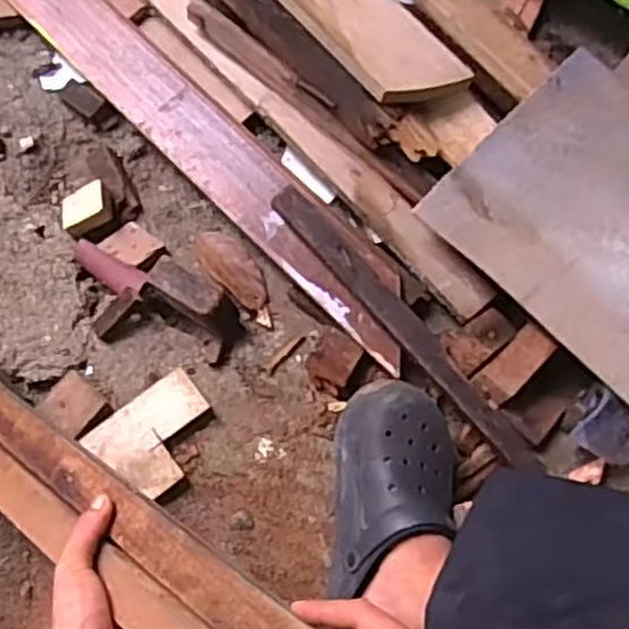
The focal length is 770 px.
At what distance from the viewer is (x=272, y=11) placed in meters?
0.901

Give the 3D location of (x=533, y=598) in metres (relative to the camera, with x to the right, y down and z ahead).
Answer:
(0.167, 0.222, 0.608)

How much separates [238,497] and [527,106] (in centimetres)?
52.2

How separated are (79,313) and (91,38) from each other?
0.340 metres

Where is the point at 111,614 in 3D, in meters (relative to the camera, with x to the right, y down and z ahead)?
(-0.136, 0.201, 0.485)

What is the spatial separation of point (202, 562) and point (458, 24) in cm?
71.1

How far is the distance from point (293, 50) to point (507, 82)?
0.796 feet

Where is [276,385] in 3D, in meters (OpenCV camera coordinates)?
(-0.045, 0.080, 0.854)

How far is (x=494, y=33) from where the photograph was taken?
37.11 inches

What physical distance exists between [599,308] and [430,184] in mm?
217

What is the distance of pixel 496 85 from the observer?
942 mm

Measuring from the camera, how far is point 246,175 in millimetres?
900

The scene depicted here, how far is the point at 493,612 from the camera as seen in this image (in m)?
0.629

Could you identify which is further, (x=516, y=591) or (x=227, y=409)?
(x=227, y=409)

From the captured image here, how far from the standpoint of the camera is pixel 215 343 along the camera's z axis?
86.3 cm

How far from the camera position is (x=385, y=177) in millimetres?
897

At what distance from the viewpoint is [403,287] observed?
0.868m

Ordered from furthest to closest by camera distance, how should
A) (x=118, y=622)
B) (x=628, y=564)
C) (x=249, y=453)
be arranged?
(x=249, y=453), (x=628, y=564), (x=118, y=622)

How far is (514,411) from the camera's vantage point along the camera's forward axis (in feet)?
2.809

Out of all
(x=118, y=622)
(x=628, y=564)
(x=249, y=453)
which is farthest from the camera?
(x=249, y=453)

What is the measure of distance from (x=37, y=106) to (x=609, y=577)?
818mm

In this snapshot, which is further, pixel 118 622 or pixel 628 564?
pixel 628 564

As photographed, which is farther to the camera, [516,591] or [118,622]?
[516,591]
